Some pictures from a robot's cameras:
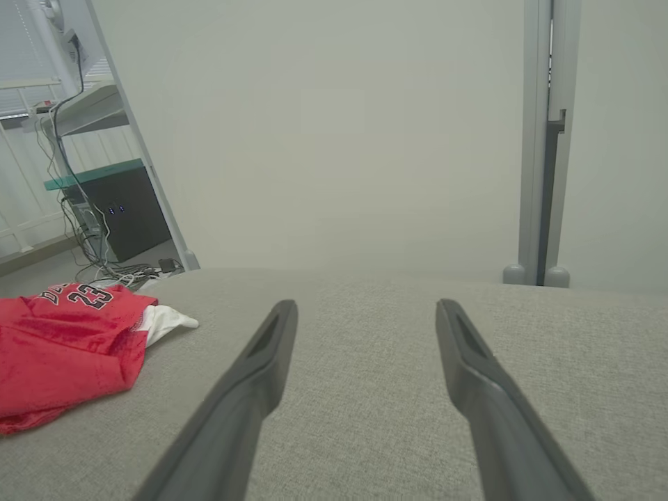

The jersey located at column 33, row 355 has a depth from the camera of 28.2 centimeters.
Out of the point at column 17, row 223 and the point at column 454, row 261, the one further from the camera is the point at column 17, row 223.
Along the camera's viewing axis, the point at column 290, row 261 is 91.2 centimeters out.
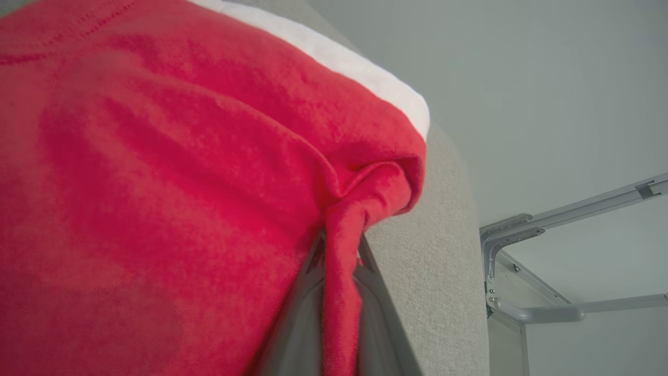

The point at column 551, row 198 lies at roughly 70.0 centimeters from the camera.
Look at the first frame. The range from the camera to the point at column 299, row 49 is 67.3 centimeters.
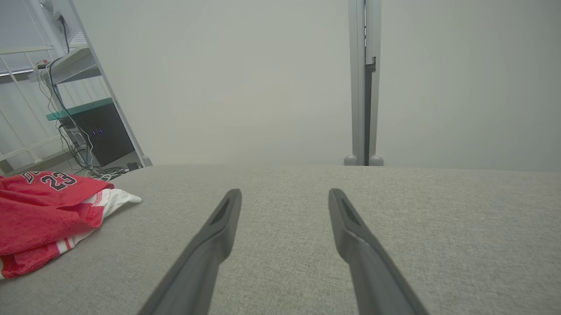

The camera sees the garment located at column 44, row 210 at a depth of 25.6 centimeters.
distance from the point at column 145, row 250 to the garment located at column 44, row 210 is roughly 15.2 centimeters
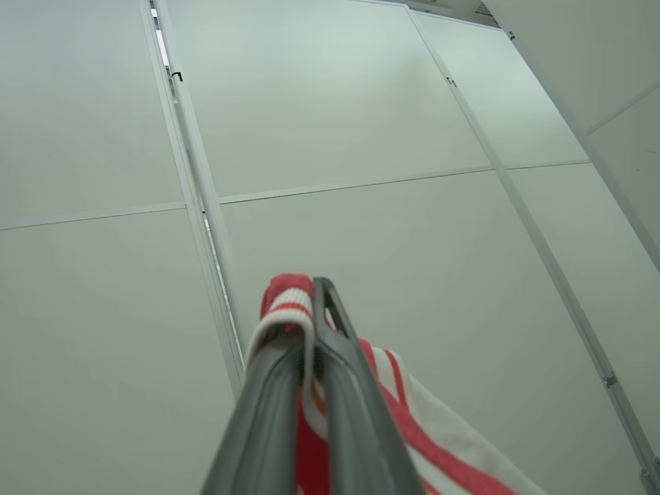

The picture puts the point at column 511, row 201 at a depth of 116.8 centimeters.
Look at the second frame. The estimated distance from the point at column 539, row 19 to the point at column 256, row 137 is 57.5 centimeters.
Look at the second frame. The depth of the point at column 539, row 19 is 41.3 centimeters.
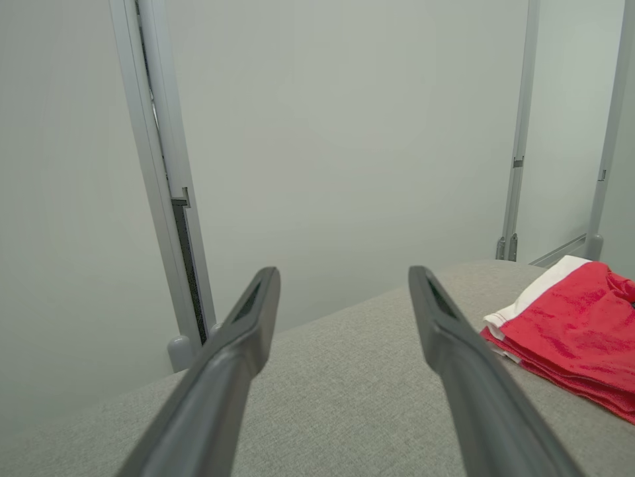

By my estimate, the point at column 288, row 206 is 65.5 centimeters from the camera.
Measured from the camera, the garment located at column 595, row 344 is 23.1 centimeters away.
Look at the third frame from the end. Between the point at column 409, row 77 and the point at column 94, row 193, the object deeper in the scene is the point at column 409, row 77.
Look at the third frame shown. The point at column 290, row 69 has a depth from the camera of 59.2 centimeters.
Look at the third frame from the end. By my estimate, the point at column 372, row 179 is 29.5 centimeters from the camera.
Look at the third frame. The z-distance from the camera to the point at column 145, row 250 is 23.4 centimeters.
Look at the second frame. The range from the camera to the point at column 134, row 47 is 8.5 centimeters.
